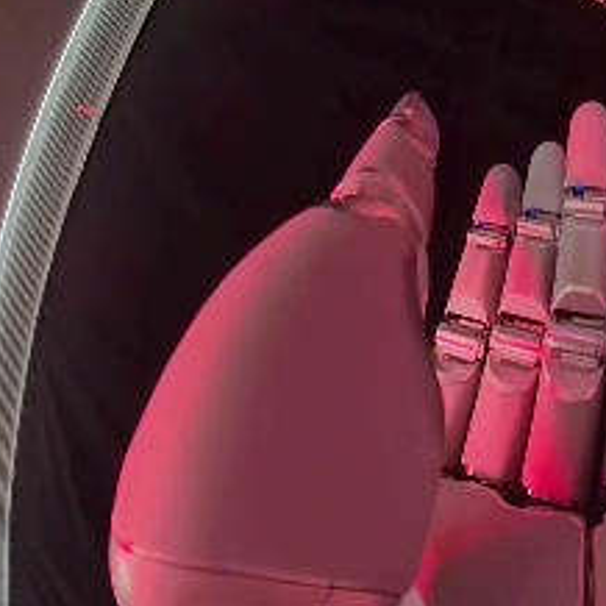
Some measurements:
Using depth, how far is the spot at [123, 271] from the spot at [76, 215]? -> Approx. 32.9 cm.
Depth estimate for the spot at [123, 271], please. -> Approx. 91.0 cm.
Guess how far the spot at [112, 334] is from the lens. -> Approx. 89.4 cm.
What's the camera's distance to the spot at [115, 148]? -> Approx. 102.7 cm.
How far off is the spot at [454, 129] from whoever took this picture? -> Approx. 59.7 cm.
